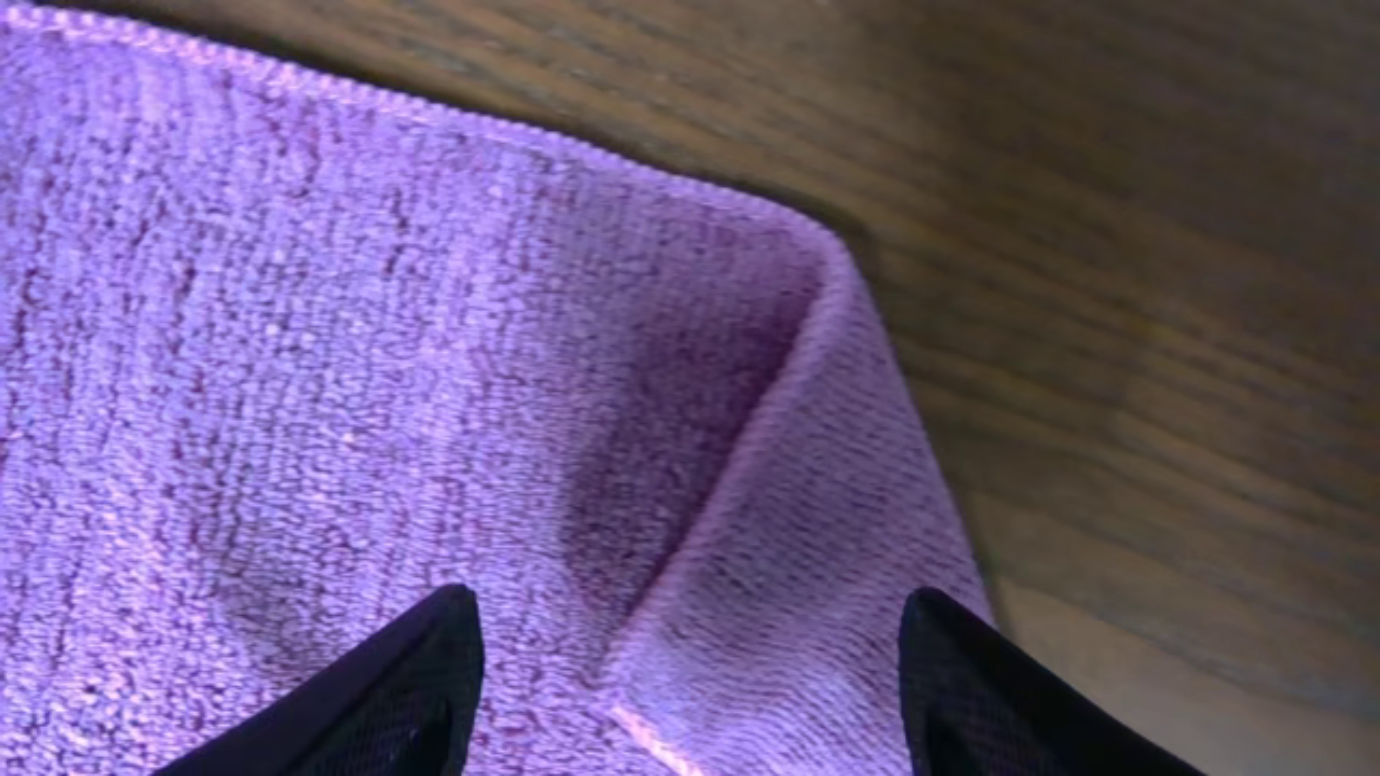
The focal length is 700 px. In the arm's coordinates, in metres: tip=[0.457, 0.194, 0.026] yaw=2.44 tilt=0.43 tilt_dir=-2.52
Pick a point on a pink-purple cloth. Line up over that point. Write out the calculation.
Pink-purple cloth: pixel (419, 352)
Going straight down, the gripper lands at: (666, 581)
Error right in the image ≈ -0.043 m
Error up in the image ≈ 0.040 m
Image right, in the arm's axes = (cos(yaw), sin(yaw)) = (cos(2.44), sin(2.44)) = (-0.764, 0.645)
Image up, in the arm's axes = (-sin(yaw), cos(yaw)) = (-0.645, -0.764)
Move = error right · image right + error up · image up = -0.043 · (-0.764, 0.645) + 0.040 · (-0.645, -0.764) = (0.007, -0.058) m
Target = tip + move = (0.457, 0.194) + (0.007, -0.058) = (0.464, 0.136) m
Distance to move = √(0.007² + (-0.058)²) = 0.058 m
Already lined up (within 0.02 m)? 0.058 ≥ 0.02, so no
